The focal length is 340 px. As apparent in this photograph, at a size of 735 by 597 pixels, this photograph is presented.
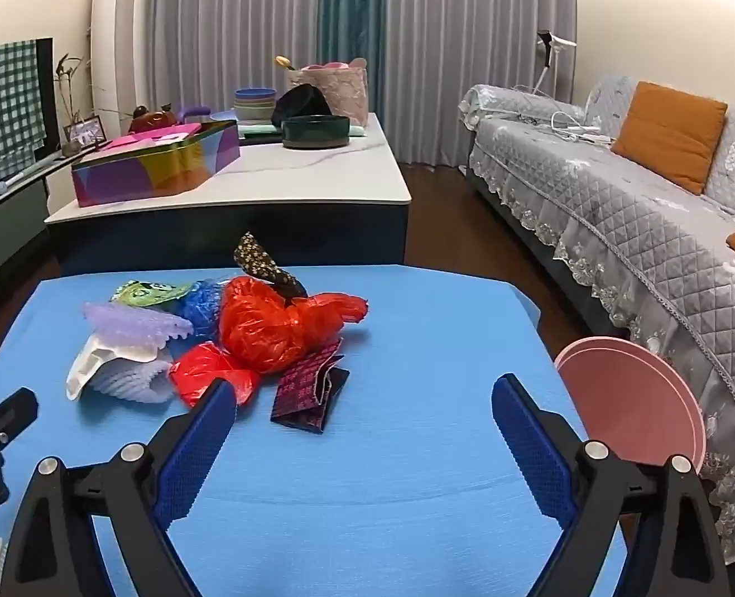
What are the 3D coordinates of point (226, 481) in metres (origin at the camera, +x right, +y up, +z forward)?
(-0.101, -0.134, 0.209)

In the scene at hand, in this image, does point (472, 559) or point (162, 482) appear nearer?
point (162, 482)

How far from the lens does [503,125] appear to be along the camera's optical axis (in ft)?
4.121

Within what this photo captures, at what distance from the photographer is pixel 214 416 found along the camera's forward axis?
0.301ft

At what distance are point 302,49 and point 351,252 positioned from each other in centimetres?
195.8

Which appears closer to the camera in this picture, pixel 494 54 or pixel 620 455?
pixel 620 455

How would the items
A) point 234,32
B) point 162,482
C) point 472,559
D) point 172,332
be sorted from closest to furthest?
point 162,482 → point 472,559 → point 172,332 → point 234,32

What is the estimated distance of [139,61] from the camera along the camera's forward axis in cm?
132.3

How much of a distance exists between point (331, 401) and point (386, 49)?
2117 millimetres

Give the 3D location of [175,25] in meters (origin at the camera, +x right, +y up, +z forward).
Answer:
(-1.257, 1.782, 1.439)

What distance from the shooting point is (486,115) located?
1.443m

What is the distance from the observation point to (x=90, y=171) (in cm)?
36.8

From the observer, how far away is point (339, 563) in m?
0.168

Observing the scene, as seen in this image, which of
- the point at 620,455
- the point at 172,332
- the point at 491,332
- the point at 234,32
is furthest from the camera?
the point at 234,32

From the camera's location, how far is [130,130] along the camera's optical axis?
473 millimetres

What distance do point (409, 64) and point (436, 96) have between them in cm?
26.8

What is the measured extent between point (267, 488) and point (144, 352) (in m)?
0.159

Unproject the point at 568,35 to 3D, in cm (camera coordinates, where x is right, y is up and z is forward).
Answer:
(138.3, 177.6, 151.1)

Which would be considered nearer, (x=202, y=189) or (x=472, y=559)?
(x=472, y=559)

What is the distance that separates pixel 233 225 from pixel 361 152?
32.1 centimetres

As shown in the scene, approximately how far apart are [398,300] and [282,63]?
0.784 meters

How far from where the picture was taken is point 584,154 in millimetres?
885

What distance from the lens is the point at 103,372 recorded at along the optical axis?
0.233 metres
